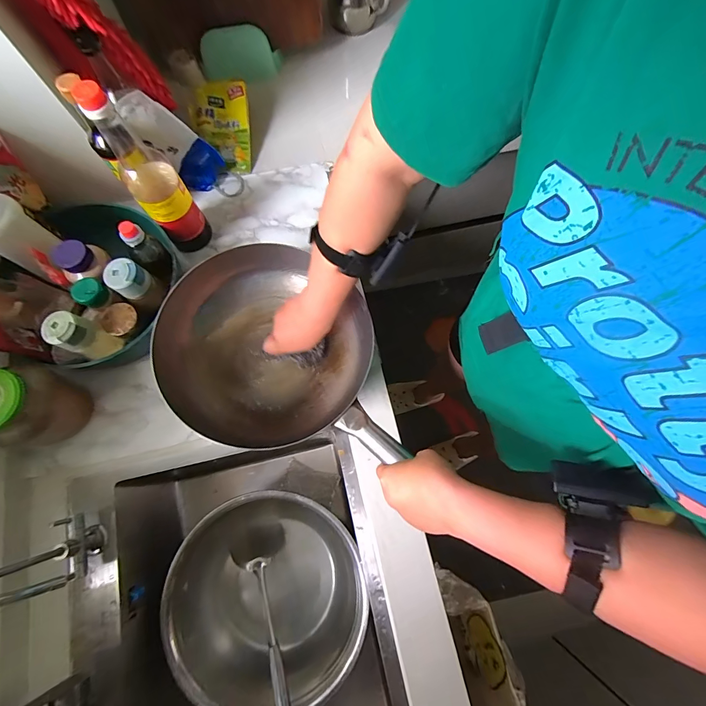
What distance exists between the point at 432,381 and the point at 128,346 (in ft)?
3.246

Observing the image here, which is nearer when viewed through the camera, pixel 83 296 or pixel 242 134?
pixel 83 296

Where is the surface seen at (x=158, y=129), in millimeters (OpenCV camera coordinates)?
(-333, -383, 598)

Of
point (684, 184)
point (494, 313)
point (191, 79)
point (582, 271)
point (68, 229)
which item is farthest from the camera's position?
point (191, 79)

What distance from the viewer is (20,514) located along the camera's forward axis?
0.529 m

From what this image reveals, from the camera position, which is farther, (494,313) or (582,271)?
(494,313)

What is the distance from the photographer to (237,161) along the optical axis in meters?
0.712

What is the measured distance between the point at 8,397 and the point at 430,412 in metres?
1.317

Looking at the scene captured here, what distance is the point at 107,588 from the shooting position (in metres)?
0.521

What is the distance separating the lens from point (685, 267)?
16.2 centimetres

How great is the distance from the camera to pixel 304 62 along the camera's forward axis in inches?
31.96

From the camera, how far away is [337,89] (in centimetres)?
86.3

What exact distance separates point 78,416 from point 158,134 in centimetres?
49.4

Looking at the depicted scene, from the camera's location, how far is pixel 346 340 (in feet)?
1.939

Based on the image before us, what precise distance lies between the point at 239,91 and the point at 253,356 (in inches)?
21.47

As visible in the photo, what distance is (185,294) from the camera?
0.536 m

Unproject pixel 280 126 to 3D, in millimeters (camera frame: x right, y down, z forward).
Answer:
(-169, -534, 820)

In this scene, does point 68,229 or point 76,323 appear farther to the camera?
point 68,229

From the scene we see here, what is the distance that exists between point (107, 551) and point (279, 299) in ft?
1.567

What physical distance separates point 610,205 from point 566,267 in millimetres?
39

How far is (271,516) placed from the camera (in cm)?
68.2

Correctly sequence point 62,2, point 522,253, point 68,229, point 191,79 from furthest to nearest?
point 191,79
point 68,229
point 62,2
point 522,253

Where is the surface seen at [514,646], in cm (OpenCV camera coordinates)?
(44.3, 80.4, 95.5)
